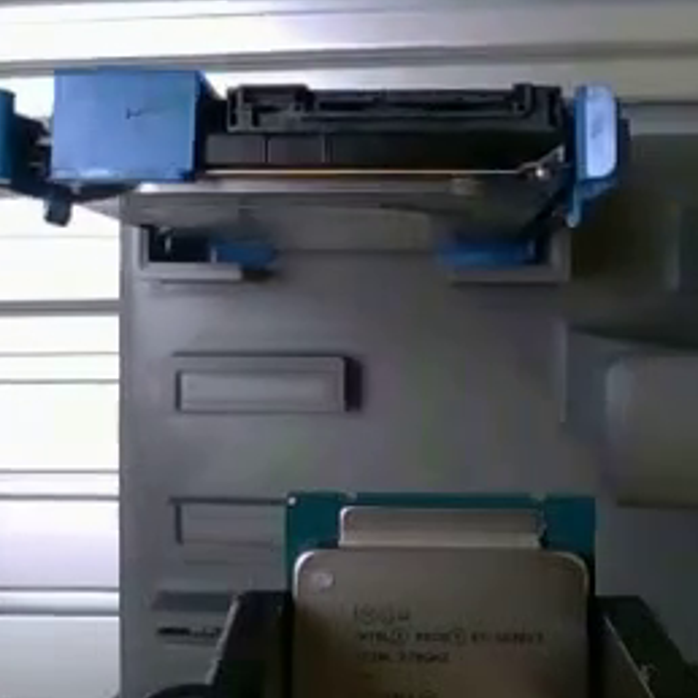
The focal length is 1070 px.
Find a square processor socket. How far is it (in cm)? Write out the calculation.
Pixel: (439, 658)
Opposite edges: (293, 679), (588, 679)
Span in the image = 588 − 293 = 295 px
Real span ≈ 3.7 cm
Distance from the camera = focal length × real span ÷ span in the image = 1070 × 3.7 ÷ 295 = 13.4 cm
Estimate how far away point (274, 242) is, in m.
0.325
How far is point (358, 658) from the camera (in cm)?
13.6
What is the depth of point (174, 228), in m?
0.282
